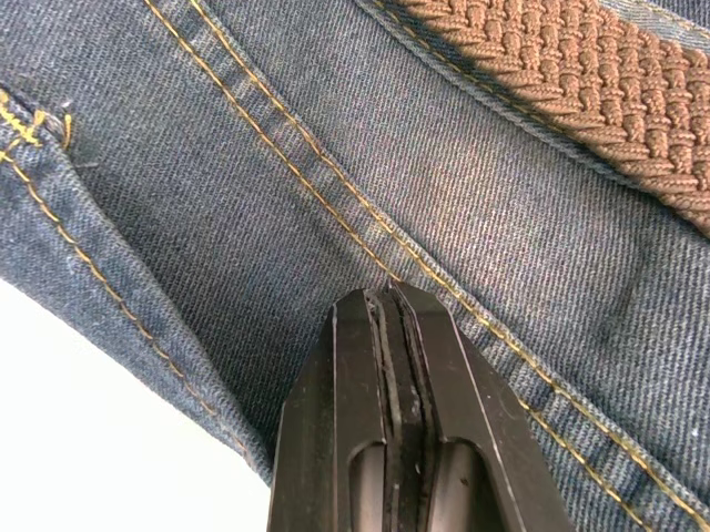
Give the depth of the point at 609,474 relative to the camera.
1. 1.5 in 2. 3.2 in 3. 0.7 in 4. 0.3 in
2.
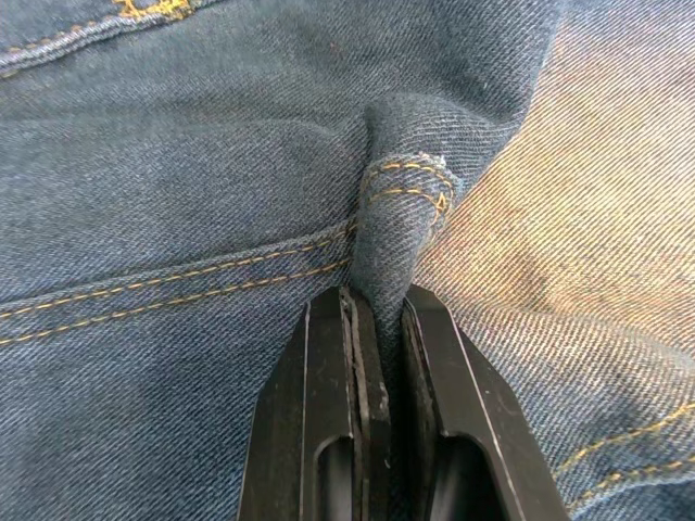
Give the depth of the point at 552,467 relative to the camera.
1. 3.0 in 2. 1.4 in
1.
